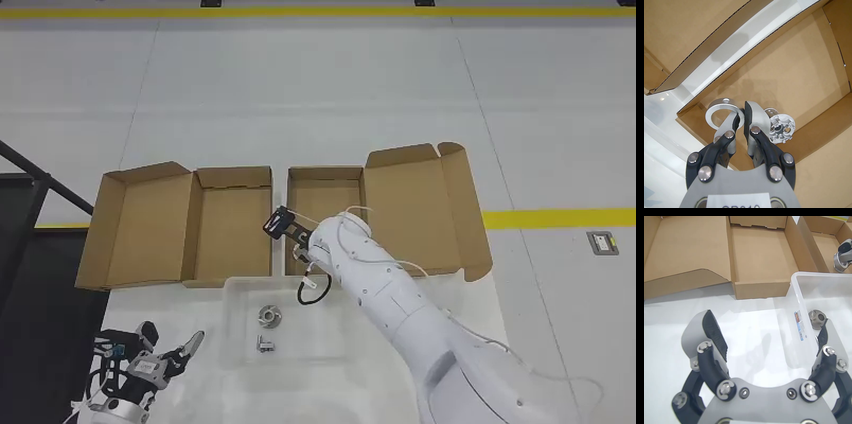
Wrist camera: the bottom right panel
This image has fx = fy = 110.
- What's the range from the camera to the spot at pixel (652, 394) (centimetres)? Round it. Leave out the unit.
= 22
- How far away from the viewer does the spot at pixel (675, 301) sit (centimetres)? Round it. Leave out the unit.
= 29
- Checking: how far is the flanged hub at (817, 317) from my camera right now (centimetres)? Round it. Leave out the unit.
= 27
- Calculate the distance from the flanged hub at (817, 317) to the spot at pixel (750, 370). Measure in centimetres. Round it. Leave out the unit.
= 21
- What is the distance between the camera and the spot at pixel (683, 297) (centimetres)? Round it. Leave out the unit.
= 29
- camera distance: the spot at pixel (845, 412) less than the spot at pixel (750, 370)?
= yep
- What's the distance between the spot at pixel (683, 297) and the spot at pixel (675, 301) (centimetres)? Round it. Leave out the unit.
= 2
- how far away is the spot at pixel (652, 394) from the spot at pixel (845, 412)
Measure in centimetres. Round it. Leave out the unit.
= 30
